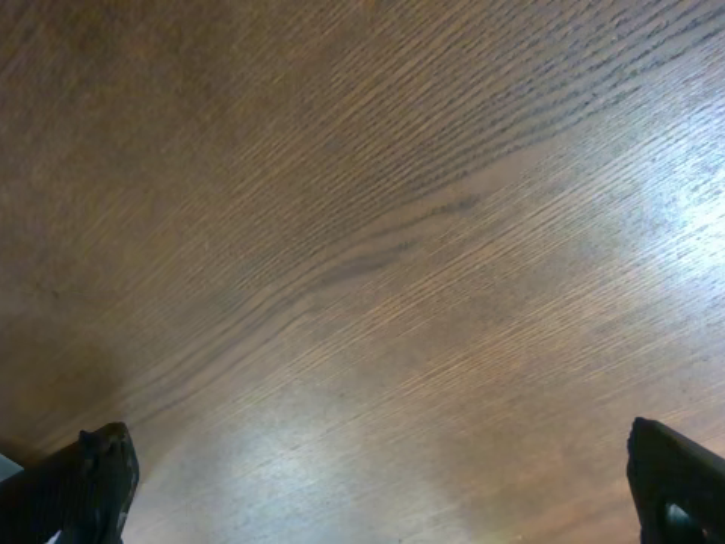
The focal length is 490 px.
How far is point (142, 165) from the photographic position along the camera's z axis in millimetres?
225

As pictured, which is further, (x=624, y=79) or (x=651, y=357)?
(x=651, y=357)

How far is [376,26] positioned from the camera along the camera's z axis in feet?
0.618

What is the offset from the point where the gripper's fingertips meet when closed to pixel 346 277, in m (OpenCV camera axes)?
(-0.009, -0.032, 0.153)

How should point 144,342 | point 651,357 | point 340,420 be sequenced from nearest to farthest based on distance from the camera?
point 651,357 < point 144,342 < point 340,420

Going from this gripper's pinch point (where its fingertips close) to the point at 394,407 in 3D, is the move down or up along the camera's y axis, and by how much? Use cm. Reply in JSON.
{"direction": "down", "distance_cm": 4.6}

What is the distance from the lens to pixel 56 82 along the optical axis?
209 mm

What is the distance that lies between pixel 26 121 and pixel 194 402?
0.575 ft

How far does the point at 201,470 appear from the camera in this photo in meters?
0.335

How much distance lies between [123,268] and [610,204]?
24.0 cm

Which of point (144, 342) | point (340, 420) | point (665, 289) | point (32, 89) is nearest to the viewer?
point (32, 89)

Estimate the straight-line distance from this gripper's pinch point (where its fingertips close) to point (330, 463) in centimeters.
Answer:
24.6

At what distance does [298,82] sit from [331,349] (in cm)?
14.1

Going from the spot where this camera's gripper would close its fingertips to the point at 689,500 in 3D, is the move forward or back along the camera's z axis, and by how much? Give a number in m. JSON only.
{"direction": "back", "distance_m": 0.024}

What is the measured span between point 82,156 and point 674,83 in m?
0.255

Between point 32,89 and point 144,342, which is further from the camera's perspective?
point 144,342

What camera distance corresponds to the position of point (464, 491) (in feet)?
1.073

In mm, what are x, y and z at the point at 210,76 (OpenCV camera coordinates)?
(-63, -81, 203)

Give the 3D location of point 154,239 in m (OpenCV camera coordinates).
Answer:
(-0.103, -0.016, 0.245)

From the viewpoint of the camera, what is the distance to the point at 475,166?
0.702 ft

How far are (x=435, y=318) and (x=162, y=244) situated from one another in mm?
144

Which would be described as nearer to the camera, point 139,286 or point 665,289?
point 665,289

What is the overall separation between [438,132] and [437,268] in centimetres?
6.7

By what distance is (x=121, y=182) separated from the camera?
0.230 meters

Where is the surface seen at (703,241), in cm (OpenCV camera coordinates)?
(15.8, -1.4, 22.3)

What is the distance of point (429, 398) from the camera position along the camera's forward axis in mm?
286

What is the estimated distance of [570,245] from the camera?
229 millimetres
